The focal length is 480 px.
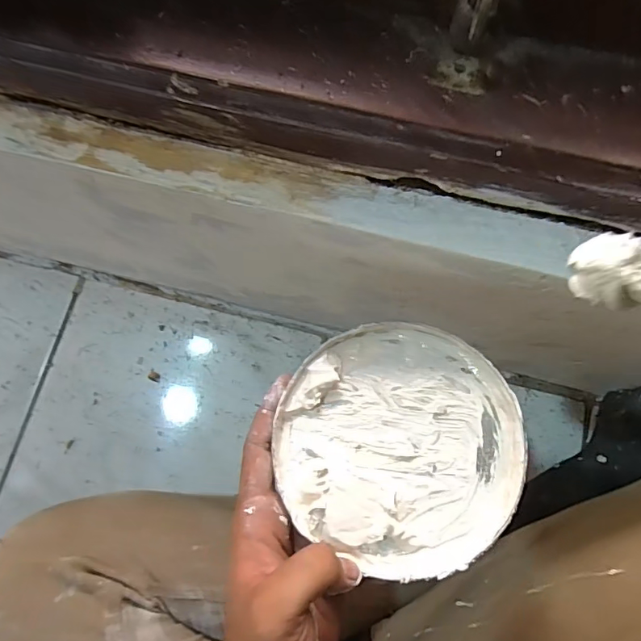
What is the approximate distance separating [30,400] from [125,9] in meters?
0.457

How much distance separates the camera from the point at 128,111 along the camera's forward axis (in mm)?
301

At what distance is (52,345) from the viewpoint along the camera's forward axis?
58.8cm

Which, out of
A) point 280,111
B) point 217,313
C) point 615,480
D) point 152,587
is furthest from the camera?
point 217,313

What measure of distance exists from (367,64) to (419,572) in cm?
28.6

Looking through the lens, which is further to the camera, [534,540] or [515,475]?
[534,540]

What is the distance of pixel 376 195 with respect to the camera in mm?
298

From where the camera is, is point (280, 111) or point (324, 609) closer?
point (280, 111)

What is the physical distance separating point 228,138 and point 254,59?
48mm

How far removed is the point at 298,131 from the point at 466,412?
0.200 meters

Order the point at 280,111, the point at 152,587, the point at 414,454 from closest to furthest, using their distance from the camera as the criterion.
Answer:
the point at 280,111 → the point at 414,454 → the point at 152,587

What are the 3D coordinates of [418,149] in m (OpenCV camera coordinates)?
(0.054, -0.094, 0.266)

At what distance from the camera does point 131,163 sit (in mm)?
307

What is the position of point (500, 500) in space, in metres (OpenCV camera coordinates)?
(0.106, 0.106, 0.285)

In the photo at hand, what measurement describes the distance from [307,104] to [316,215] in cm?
6.2

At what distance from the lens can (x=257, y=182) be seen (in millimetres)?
303

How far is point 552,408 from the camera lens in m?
0.553

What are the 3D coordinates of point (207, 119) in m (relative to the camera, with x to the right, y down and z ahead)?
(-0.067, -0.119, 0.286)

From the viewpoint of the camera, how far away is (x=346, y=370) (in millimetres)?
330

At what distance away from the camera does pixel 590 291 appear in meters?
0.191

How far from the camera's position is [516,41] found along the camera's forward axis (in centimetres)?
27.1

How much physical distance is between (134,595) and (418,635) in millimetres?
233

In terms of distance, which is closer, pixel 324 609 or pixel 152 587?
pixel 324 609
